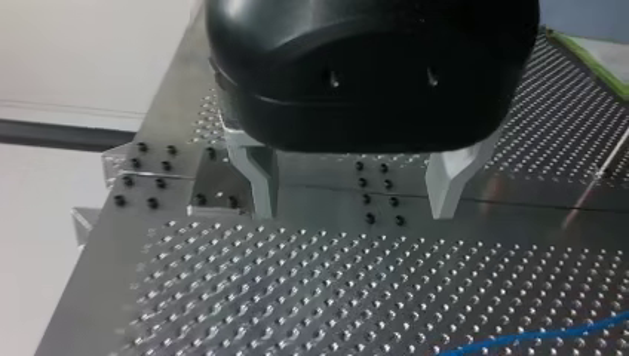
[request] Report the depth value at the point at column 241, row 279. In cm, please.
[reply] 37.1cm
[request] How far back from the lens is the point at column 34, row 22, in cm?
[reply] 146.4cm
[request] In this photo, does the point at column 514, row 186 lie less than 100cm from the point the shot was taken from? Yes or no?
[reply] yes
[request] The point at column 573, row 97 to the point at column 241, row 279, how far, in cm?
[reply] 70.9cm
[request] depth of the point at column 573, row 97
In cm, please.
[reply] 79.9cm
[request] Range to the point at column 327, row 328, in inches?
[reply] 13.7in
